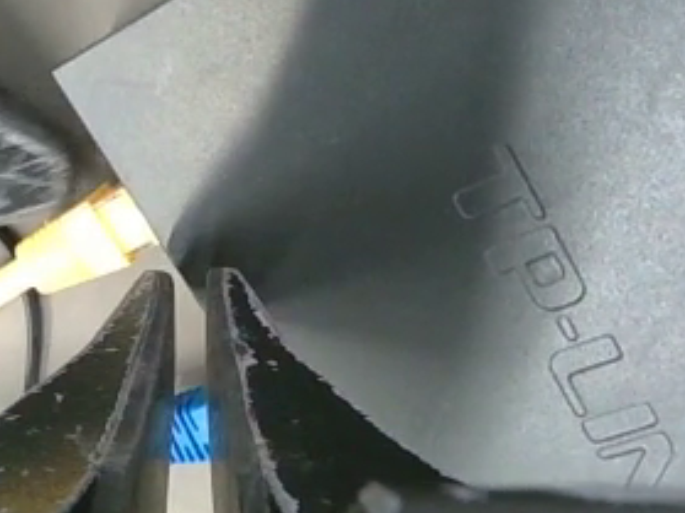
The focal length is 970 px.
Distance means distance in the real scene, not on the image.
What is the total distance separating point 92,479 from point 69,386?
0.025 meters

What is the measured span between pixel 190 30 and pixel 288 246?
0.110 ft

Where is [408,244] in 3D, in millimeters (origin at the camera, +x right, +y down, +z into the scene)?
(9, -2, 131)

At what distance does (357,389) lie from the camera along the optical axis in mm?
148

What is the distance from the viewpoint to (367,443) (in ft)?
0.284

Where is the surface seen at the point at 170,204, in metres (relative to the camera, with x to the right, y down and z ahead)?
(-0.022, -0.007, 0.126)

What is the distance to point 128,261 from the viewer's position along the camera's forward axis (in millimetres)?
149

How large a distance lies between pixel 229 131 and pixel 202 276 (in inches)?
0.92

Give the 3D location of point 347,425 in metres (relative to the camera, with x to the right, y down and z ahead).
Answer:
(0.001, 0.015, 0.090)

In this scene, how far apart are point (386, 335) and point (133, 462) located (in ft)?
0.206

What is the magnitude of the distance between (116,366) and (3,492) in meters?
0.033

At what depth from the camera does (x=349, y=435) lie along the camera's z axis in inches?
3.44

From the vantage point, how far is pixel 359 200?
0.408 feet

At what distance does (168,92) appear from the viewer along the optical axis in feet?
0.388

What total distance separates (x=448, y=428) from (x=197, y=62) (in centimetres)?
6.6

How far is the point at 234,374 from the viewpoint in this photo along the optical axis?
0.103 metres

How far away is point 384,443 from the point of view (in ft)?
0.286

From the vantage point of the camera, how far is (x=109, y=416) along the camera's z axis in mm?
89
